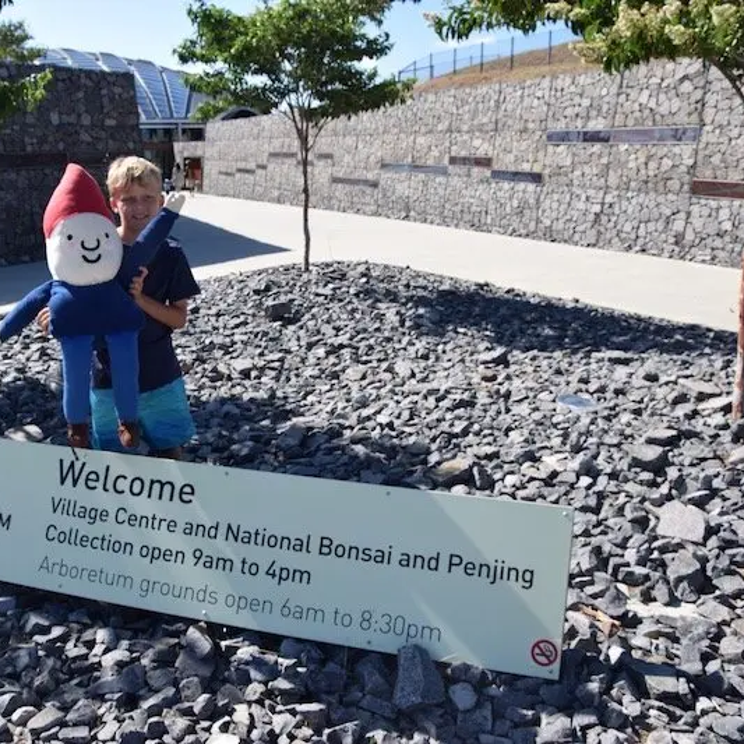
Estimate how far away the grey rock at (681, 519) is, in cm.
372.7
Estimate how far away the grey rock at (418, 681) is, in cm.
265.0
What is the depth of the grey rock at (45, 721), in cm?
268.8
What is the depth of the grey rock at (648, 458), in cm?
439.1
